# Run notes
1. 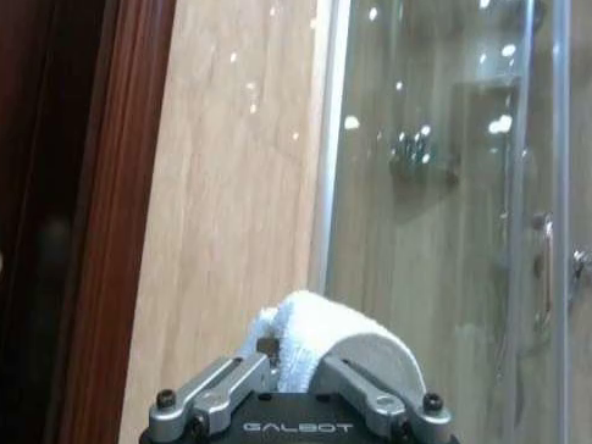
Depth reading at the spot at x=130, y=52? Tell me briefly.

Looks like 16.9 inches.

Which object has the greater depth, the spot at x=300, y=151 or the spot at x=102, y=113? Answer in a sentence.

The spot at x=300, y=151 is the more distant one.

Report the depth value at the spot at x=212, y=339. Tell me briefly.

Approximately 23.2 inches.

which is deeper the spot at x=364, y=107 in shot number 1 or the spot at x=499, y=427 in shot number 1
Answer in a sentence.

I'd go with the spot at x=364, y=107 in shot number 1.

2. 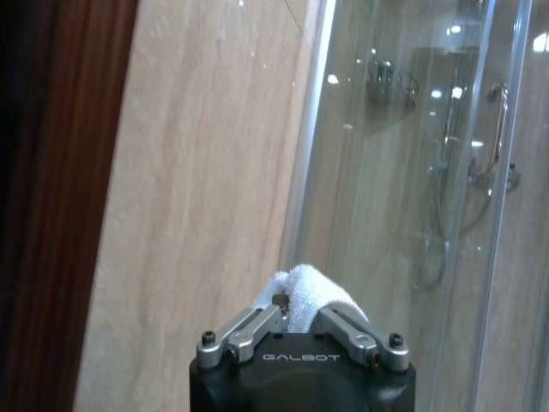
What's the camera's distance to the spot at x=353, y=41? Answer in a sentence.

It's 30.2 inches away.

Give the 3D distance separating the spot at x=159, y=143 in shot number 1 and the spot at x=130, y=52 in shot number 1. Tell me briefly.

Close to 3.4 inches.

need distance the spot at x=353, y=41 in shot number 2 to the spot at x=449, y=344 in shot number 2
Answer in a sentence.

It's about 24.1 inches.

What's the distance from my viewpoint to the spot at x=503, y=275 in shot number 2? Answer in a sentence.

It's about 47.9 inches away.

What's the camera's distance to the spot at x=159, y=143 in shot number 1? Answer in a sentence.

Its depth is about 18.9 inches.

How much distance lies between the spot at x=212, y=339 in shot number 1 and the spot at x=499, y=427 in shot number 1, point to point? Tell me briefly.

roughly 21.1 inches

